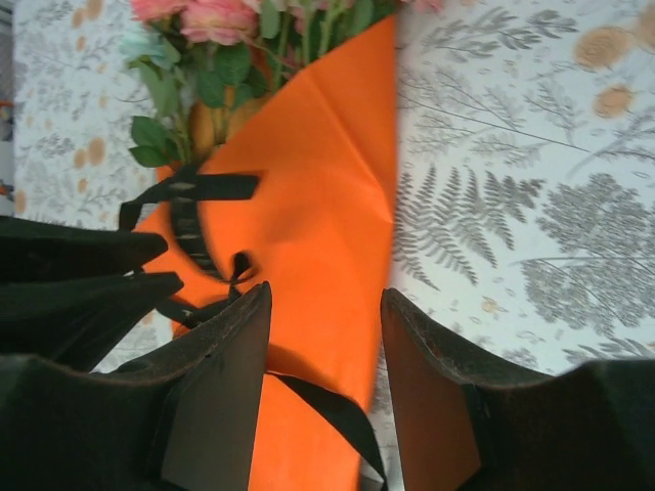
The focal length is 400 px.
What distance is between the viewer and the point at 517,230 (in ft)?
0.97

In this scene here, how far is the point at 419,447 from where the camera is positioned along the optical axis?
0.282 ft

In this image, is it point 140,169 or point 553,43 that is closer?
point 553,43

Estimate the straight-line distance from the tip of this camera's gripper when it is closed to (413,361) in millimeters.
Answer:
63

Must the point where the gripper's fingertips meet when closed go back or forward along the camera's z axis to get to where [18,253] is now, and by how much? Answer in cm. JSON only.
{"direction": "forward", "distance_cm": 4.5}

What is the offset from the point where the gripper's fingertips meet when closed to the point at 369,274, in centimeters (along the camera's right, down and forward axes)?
(3.4, 0.5, 17.2)

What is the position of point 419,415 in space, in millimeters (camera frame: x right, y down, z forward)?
(19, 37, 86)

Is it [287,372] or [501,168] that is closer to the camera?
[501,168]

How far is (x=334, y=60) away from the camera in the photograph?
29.9 cm

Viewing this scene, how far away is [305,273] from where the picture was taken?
0.34 meters

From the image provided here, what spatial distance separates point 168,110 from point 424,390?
43.1cm

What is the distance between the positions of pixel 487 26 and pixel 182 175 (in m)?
0.29

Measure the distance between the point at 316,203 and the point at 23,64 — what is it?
633mm

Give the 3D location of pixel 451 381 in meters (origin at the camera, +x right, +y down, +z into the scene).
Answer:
(0.020, 0.022, 0.064)

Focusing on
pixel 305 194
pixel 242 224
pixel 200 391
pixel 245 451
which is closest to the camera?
pixel 200 391

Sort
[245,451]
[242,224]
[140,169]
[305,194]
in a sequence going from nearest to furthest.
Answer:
1. [245,451]
2. [305,194]
3. [242,224]
4. [140,169]

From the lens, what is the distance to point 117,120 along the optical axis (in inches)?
20.71

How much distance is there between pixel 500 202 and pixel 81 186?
0.55 meters

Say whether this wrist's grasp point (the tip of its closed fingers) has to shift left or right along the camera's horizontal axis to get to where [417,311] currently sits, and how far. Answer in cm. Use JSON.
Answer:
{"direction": "right", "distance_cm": 2.7}

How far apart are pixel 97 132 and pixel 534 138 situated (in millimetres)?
537

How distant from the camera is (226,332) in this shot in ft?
0.32

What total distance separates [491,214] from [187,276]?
0.29 m

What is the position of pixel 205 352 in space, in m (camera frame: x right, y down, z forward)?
(-0.026, 0.023, 0.084)

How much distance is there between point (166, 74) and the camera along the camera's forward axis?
1.370 feet

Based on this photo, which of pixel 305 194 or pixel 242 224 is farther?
pixel 242 224

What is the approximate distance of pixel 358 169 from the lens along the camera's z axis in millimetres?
314

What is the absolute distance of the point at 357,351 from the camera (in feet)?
1.06
